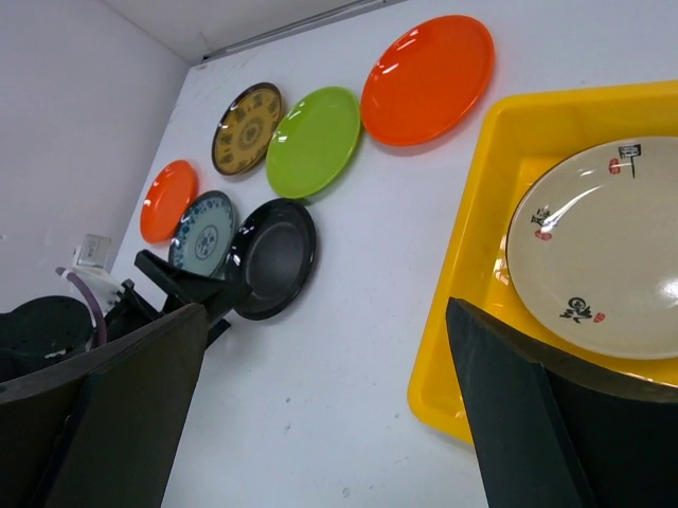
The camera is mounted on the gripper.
What's the depth to the cream plate located at (604, 249)?
=> about 28.8cm
What's the distance to point (85, 65) from the camera position?
=> about 75.1cm
how far away is point (474, 191) from the camera in this shot
=> about 30.5cm
What's the range from the camera to point (587, 254)?
=> about 29.3cm
Nearer to camera: point (306, 392), or point (159, 18)?
=> point (306, 392)
What's the front-to-back distance from point (485, 387) to point (329, 470), relative to the camera?
=> about 26.8cm
Calculate the distance from point (474, 191) to the cream plate located at (604, 249).
=> about 9.7cm
Based on this photo, what's the distance between point (85, 65) and point (485, 387)?
=> about 90.0cm
